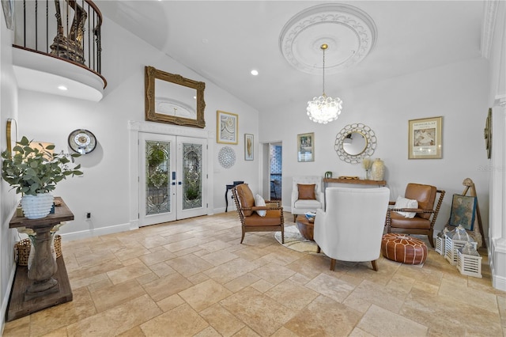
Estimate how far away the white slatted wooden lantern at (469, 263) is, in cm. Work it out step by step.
Edge pixels: (458, 253), (481, 278)
True span ≈ 40.4 cm
Span in the image = √((481 − 458)² + (278 − 253)²) = 34 px
Focal length ≈ 230 px
Distance = focal length × true span ÷ span in the image = 230 × 40.4 ÷ 34 = 273.3 cm
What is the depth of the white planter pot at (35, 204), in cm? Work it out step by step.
Edge pixels: (21, 203), (53, 203)
True span ≈ 29.5 cm
Span in the image = 53 − 21 = 32 px
Distance = focal length × true span ÷ span in the image = 230 × 29.5 ÷ 32 = 212.0 cm
